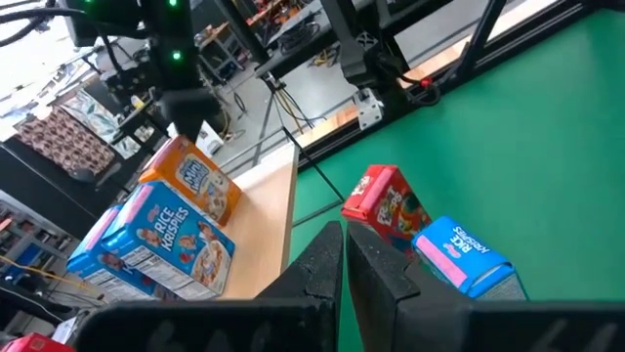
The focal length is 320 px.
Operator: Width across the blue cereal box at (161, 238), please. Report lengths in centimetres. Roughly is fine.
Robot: 8 cm.
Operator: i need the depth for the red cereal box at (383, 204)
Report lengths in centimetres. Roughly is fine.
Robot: 35 cm.
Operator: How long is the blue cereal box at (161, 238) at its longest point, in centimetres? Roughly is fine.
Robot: 13 cm.
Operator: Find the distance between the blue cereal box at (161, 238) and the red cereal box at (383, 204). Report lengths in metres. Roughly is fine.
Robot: 0.23 m.
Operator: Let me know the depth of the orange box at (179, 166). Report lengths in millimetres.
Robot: 414 mm.
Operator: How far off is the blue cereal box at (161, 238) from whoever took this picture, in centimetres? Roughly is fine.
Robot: 31 cm.
